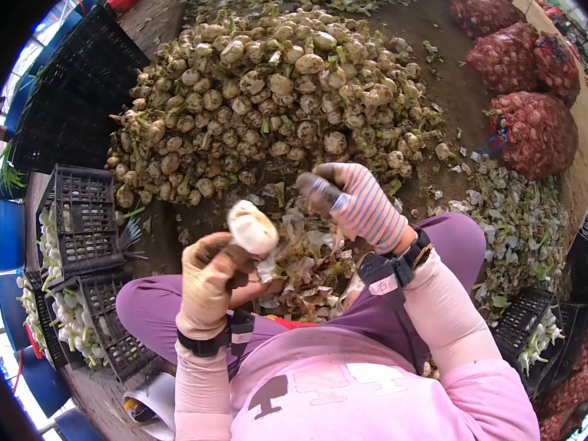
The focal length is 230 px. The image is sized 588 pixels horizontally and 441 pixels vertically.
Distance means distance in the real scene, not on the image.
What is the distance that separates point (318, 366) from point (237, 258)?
0.562ft

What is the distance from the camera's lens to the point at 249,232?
0.21 m

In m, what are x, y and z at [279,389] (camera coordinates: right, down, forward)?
(-0.021, 0.186, 0.198)

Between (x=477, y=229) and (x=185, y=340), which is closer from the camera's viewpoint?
(x=185, y=340)

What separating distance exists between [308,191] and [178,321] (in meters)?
0.21

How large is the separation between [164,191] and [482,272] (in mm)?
1089

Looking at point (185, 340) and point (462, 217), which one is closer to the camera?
point (185, 340)

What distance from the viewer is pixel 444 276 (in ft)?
0.72

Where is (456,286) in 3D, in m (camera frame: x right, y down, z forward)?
(0.204, 0.083, 0.223)

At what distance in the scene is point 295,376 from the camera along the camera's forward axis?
0.22 meters

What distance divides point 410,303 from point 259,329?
28.8 centimetres

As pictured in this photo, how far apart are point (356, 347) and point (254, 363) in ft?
0.52

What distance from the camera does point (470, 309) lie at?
21.1cm

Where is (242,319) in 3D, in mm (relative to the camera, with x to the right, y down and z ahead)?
(-67, 122, 256)

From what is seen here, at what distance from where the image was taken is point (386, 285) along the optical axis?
8.32 inches

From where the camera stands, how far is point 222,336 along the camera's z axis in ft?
0.82

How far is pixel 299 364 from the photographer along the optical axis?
255mm

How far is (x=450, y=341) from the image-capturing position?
20.1 cm

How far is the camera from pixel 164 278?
370mm

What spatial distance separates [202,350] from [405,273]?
253 mm
